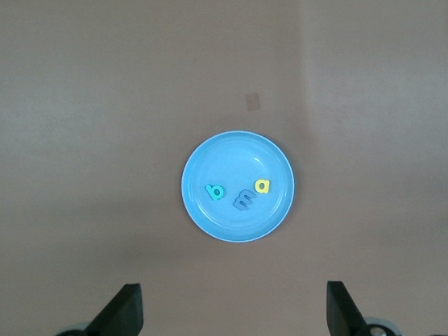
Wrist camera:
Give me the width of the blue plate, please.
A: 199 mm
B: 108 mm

A

